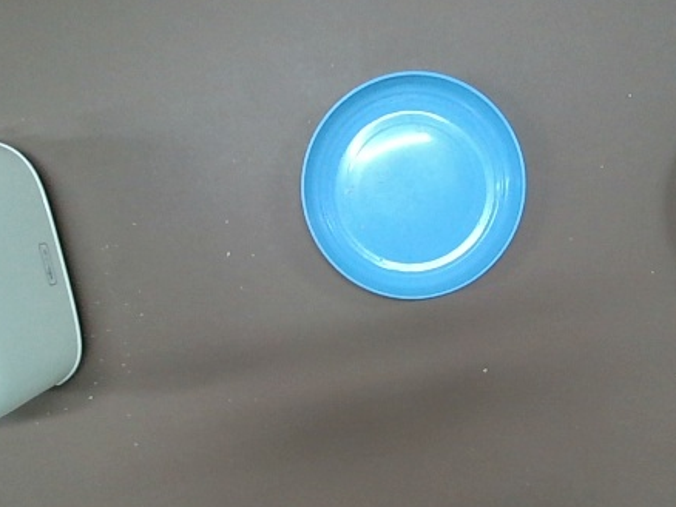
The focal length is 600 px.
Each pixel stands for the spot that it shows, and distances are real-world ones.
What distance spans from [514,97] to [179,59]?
0.993 ft

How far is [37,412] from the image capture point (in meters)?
0.587

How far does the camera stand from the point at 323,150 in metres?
0.540

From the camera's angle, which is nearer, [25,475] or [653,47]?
[653,47]

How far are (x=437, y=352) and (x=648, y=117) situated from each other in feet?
0.957

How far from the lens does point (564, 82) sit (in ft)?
1.798

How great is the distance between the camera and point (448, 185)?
549mm

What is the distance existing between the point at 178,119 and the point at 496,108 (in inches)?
11.13

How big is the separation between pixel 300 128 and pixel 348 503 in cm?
37.1

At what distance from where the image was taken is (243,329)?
57.5cm

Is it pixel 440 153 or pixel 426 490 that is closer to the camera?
pixel 440 153

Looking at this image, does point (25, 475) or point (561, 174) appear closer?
point (561, 174)

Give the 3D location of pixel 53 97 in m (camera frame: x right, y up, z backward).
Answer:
(-0.256, 0.139, -0.557)

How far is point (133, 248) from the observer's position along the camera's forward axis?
0.570m

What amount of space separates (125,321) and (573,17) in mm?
498

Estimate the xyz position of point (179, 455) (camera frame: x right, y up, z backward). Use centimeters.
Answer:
(-15.9, -20.3, -58.8)

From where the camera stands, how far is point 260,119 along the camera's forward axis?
1.824 ft

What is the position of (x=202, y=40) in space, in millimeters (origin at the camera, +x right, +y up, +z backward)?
(-119, 188, -550)

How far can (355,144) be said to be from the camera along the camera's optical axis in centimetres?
54.5

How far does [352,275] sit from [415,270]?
0.060m

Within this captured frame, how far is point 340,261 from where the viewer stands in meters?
0.547
